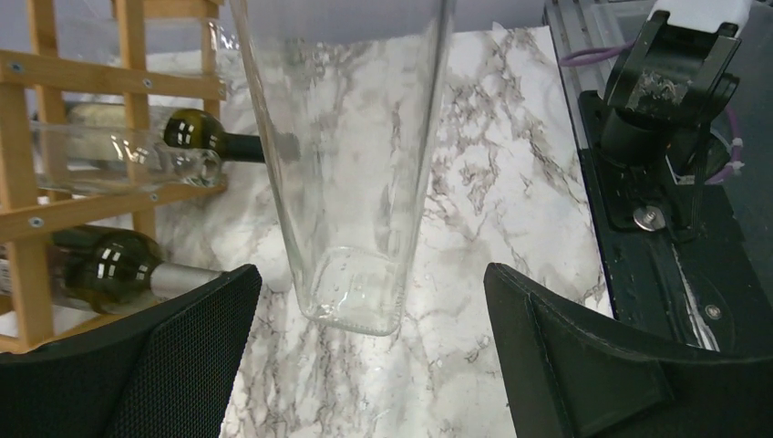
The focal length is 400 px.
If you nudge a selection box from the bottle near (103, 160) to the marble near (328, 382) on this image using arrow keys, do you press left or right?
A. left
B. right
B

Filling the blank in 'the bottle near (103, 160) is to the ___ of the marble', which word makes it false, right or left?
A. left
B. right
B

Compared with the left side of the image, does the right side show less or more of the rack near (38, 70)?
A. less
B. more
A

